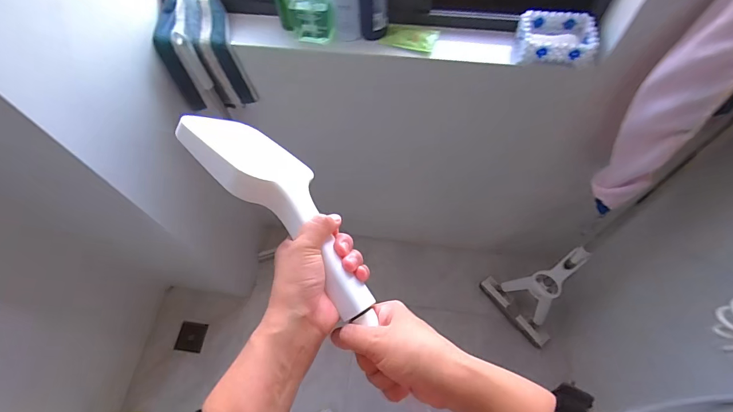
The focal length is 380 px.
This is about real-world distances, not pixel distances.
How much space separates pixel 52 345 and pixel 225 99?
81.4 centimetres

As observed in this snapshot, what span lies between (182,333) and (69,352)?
0.372 meters

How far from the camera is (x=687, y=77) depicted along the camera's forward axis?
0.540m

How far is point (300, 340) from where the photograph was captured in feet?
0.949

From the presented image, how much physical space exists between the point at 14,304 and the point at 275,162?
3.115 feet

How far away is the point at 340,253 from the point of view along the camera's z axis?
1.081 feet

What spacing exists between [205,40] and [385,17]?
13.82 inches

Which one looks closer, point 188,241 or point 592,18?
point 592,18

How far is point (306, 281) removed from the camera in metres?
0.296

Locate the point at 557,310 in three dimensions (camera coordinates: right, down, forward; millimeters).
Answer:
(629, 344, 1241)

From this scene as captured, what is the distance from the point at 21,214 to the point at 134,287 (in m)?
0.431

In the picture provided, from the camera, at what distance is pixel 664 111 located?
23.19 inches

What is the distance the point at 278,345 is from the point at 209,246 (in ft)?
4.110

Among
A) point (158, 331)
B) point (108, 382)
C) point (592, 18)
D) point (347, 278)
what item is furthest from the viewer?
point (158, 331)

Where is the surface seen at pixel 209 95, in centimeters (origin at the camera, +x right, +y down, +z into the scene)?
(-34.9, -24.5, 83.6)

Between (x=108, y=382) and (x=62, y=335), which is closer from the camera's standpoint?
(x=62, y=335)

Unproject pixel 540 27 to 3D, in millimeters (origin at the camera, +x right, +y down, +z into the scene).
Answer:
(320, -329, 694)

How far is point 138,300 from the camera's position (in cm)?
123.9

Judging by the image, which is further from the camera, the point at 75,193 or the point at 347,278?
the point at 75,193

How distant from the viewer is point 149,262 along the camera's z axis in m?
1.245

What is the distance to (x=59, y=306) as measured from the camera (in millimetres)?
1009

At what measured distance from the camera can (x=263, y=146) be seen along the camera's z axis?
0.388 meters

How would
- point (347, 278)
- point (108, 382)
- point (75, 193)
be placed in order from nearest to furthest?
point (347, 278) < point (75, 193) < point (108, 382)
